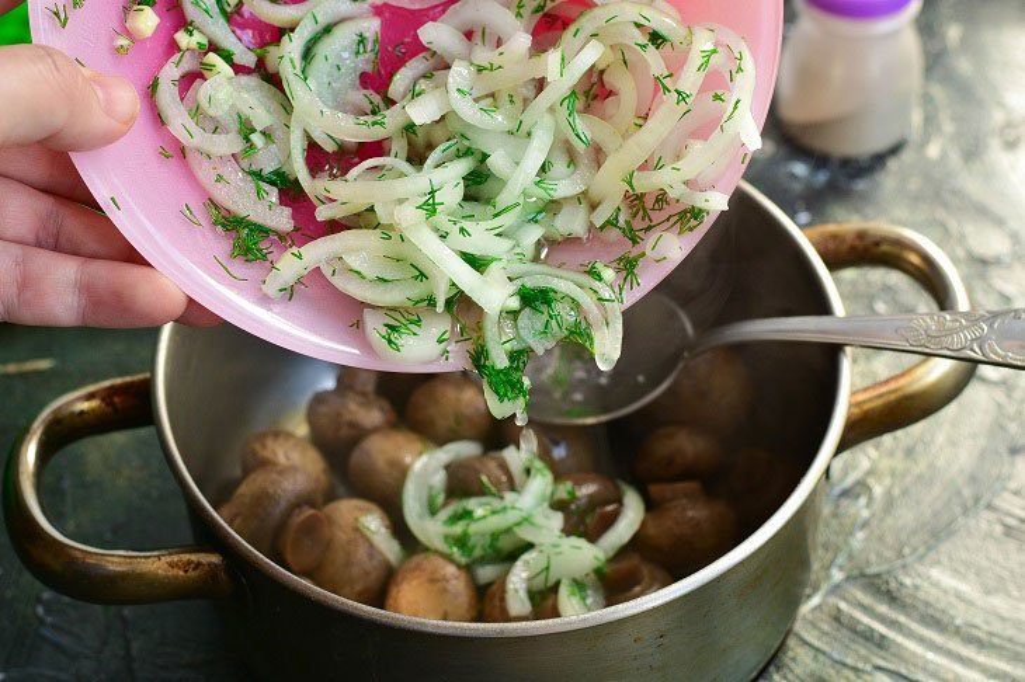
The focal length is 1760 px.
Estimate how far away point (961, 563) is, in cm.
59.3
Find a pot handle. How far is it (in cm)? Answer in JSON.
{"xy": [926, 373], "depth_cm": 52.6}
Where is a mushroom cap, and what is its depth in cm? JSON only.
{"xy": [268, 503], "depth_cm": 56.2}
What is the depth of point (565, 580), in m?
0.559
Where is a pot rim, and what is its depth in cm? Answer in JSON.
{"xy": [530, 625], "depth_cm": 46.3}
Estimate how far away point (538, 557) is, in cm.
55.8
